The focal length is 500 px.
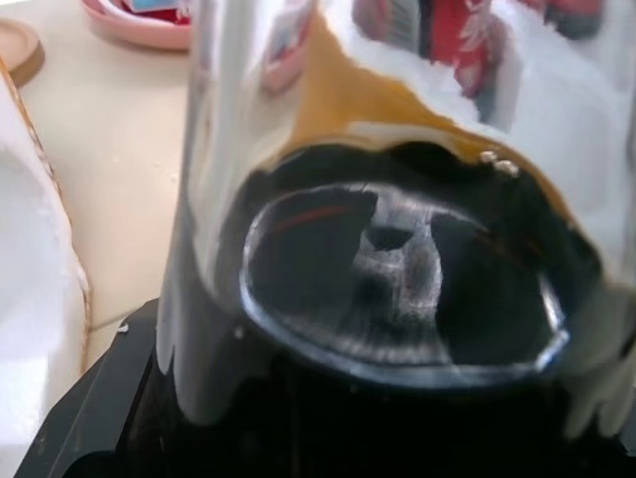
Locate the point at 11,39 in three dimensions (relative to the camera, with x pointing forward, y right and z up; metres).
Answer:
(0.360, -0.227, 0.148)

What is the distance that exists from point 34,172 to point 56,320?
57 mm

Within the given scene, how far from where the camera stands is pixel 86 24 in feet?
1.305

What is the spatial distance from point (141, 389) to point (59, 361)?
135mm

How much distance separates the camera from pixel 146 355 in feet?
0.217

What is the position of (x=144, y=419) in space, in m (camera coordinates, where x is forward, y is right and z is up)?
(0.060, -0.022, -0.022)

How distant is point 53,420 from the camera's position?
0.059 m

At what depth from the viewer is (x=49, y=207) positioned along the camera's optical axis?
18.2cm

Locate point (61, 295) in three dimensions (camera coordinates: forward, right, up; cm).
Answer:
(18.8, -10.1, -2.2)

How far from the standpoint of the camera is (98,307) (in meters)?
0.192

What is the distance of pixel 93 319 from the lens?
0.188m

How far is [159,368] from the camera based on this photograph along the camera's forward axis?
0.214 feet

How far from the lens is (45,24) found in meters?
0.398

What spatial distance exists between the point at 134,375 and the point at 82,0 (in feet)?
1.331

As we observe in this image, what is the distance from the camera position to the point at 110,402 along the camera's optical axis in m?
0.060
